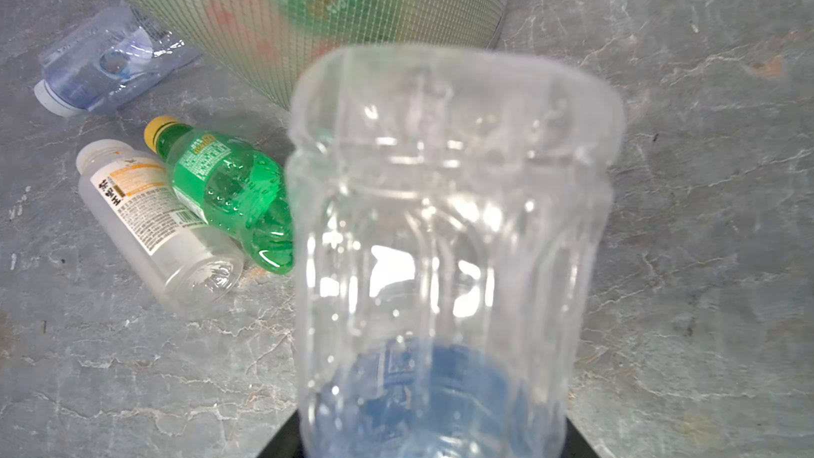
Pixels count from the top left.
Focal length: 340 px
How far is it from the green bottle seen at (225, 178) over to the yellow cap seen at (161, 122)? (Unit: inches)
3.8 inches.
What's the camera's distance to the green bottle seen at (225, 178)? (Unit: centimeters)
21.8 centimeters.
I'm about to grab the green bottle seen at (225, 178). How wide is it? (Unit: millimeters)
56 millimeters.
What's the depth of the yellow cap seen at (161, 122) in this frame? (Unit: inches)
10.2 inches.
